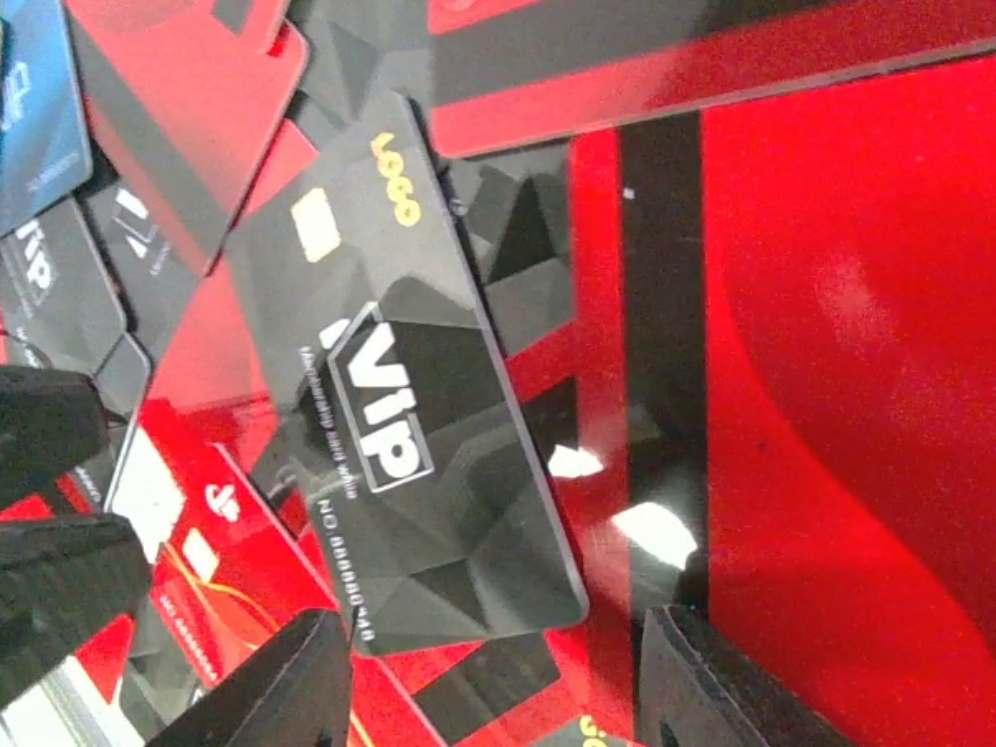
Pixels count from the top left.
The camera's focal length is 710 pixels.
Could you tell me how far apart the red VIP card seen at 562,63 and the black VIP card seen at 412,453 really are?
Best guess: 6.4cm.
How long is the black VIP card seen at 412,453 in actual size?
It's 8.5cm long.
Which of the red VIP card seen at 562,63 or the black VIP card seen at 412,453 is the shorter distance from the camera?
The red VIP card is nearer.
